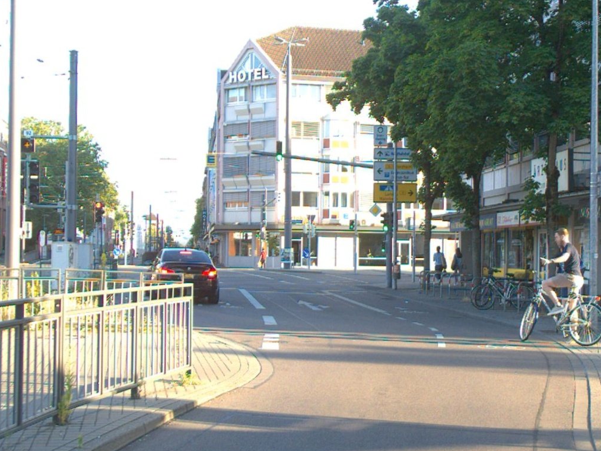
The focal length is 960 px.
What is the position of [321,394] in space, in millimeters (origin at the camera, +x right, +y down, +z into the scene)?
(220, 1643, 9714)

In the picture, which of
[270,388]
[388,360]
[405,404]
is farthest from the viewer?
[388,360]

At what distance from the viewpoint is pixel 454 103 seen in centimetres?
2129

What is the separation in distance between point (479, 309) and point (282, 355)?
14307 millimetres

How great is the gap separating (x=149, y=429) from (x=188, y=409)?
953 millimetres

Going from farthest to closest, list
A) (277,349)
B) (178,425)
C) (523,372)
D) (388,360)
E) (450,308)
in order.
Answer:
(450,308), (277,349), (388,360), (523,372), (178,425)

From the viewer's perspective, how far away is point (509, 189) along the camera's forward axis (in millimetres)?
40497

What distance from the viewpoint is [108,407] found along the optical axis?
8.14 metres

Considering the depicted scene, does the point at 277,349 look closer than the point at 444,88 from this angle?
Yes

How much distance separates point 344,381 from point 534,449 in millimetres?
3710

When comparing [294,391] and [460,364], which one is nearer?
[294,391]

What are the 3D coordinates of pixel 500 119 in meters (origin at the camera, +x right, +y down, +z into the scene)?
(4.42, -2.23, 21.04)

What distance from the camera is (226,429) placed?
25.6 ft

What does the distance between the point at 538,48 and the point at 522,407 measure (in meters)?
15.6

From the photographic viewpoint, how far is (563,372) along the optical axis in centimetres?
1184

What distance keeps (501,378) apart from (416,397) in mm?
1977

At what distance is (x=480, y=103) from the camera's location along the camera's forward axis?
21434 millimetres

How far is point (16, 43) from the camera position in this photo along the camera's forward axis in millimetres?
18739

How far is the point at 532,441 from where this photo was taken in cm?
761

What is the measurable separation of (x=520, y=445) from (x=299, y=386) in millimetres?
3425

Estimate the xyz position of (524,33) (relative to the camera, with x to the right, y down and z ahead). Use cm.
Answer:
(561, -459, 2387)

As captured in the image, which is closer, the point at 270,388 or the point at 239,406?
the point at 239,406

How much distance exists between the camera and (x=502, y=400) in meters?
9.66
